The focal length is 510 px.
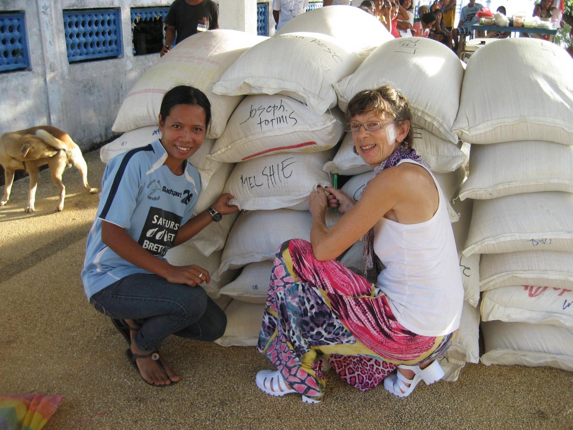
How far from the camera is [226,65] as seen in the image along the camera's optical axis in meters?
2.37

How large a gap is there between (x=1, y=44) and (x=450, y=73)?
3.54m

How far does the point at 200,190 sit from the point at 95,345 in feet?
2.64

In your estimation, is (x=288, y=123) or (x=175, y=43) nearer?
(x=288, y=123)

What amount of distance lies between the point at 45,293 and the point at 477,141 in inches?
84.9

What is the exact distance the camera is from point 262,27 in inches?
306

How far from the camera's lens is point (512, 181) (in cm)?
197

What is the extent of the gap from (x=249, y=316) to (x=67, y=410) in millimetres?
802

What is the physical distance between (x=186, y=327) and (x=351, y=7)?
2.21 m

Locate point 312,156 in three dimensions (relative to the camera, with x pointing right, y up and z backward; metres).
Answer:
(0.12, 0.26, -2.27)

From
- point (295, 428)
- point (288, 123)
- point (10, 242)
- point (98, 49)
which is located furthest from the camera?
point (98, 49)

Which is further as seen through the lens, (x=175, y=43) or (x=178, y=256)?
(x=175, y=43)

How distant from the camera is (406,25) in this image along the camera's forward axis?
6953 millimetres

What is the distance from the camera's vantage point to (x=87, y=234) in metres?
3.24

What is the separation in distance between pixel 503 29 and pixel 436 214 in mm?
7927

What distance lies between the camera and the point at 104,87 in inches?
195

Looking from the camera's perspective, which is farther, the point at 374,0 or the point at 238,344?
the point at 374,0

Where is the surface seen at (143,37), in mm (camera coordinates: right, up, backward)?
(-1560, 1937, -5547)

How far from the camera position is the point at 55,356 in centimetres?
209

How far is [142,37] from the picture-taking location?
218 inches

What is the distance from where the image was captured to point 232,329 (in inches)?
86.7

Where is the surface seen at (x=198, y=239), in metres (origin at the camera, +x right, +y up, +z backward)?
(-0.40, -0.11, -2.28)

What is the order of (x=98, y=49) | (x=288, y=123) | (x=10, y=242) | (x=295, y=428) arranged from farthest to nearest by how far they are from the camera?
(x=98, y=49) > (x=10, y=242) > (x=288, y=123) > (x=295, y=428)
